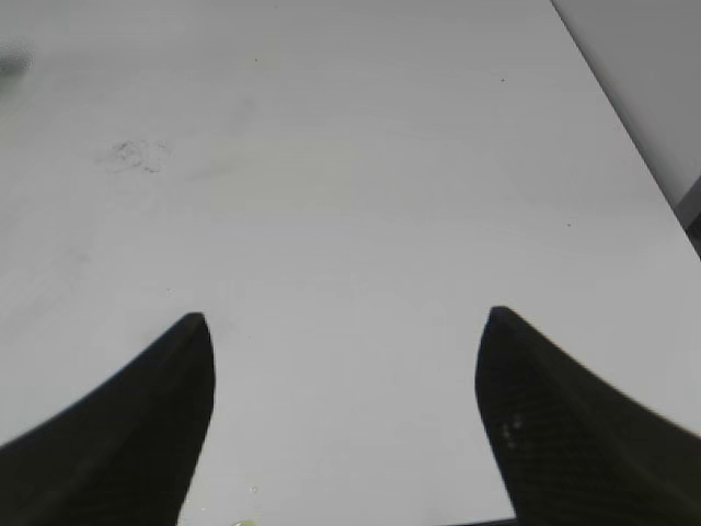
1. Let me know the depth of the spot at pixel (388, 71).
About 51.9 centimeters
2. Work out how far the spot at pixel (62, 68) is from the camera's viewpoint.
About 53.3 centimeters
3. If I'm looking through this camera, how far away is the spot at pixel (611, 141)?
About 45.9 centimeters
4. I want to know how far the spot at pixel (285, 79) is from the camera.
About 51.6 centimeters
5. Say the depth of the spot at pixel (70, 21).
About 58.1 centimeters
